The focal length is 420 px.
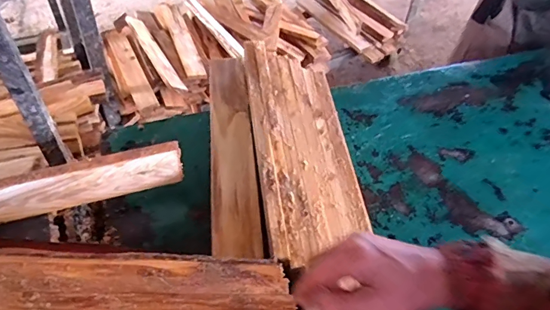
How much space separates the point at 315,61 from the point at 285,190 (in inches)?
57.80

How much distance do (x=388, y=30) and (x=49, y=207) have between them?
1.834 metres

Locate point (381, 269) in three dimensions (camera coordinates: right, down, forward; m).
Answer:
(0.088, 0.096, 0.347)

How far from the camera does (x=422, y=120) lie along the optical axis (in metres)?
0.811

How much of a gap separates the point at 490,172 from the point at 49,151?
80.8 centimetres

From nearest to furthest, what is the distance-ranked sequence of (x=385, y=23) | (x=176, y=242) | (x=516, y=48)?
(x=176, y=242) < (x=516, y=48) < (x=385, y=23)

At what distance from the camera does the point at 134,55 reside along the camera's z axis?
1.586 metres

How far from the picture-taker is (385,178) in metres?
0.713

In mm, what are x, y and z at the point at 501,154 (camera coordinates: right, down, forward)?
(398, 2, 768)

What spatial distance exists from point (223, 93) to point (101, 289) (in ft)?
1.506

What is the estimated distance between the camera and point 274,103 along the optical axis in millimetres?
717

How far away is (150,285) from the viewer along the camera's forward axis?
0.459 m

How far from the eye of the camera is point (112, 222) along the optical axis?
2.051 feet

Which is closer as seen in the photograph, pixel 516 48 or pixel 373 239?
pixel 373 239

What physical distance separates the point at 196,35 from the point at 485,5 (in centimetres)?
111.2

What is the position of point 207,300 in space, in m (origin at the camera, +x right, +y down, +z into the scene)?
(-0.076, 0.164, 0.455)

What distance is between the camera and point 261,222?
0.608 meters

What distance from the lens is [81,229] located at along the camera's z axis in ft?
1.974

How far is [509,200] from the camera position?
69.1 centimetres

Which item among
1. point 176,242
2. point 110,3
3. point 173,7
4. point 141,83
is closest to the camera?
point 176,242

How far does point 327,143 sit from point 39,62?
1293 mm

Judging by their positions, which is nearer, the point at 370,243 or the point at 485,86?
the point at 370,243

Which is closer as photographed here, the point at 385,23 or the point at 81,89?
the point at 81,89
